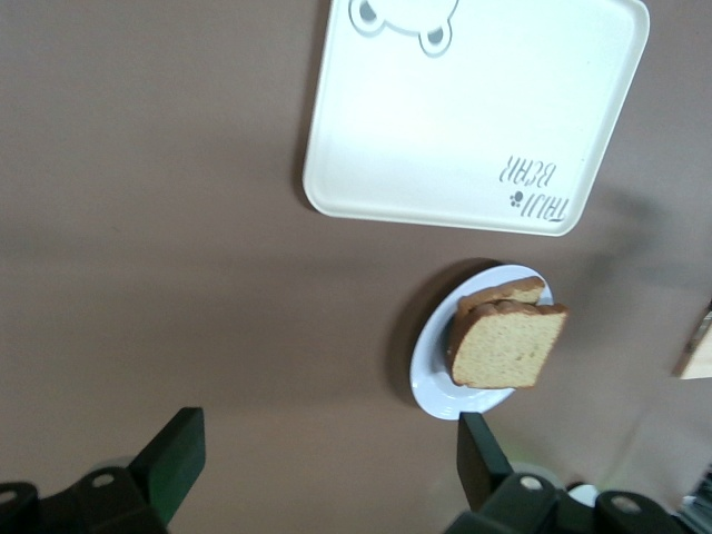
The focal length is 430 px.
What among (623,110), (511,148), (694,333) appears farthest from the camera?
(694,333)

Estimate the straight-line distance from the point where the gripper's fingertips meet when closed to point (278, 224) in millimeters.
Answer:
257

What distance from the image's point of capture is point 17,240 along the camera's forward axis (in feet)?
1.011

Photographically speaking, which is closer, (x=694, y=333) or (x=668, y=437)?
(x=694, y=333)

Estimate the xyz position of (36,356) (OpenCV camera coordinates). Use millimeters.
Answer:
(-260, 68, 343)

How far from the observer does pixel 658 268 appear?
703 mm

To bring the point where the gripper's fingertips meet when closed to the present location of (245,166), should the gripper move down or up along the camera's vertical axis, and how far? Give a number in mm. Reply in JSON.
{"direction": "up", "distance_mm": 150}

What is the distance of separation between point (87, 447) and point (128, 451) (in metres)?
0.035

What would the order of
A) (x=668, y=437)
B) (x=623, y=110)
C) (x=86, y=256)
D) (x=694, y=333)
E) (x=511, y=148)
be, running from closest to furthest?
(x=86, y=256) → (x=511, y=148) → (x=623, y=110) → (x=694, y=333) → (x=668, y=437)

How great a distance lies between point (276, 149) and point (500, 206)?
10.57 inches

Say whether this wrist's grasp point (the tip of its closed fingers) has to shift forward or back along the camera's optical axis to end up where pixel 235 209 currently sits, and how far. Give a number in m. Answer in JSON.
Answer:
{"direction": "forward", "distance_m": 0.204}

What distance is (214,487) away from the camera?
0.474 meters

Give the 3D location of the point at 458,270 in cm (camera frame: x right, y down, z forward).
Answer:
(11.7, -0.1, 51.0)

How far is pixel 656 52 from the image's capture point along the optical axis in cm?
51.4

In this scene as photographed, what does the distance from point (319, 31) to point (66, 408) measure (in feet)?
1.256

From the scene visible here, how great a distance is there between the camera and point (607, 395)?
0.798 metres

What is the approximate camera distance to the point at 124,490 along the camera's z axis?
0.105 metres

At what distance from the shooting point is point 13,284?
12.50 inches

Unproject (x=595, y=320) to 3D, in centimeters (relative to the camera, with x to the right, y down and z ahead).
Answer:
(37.6, 7.8, 68.2)

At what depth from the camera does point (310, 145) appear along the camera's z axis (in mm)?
368

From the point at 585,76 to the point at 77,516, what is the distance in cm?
56.5

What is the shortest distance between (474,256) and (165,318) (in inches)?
13.41

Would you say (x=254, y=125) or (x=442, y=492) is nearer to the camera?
(x=254, y=125)

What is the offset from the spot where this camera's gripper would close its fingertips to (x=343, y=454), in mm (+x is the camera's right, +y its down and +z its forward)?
(-10, 169, 380)

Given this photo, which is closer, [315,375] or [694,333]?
[315,375]

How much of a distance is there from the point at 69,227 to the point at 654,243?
2.512 feet

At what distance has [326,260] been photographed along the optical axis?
42.6 cm
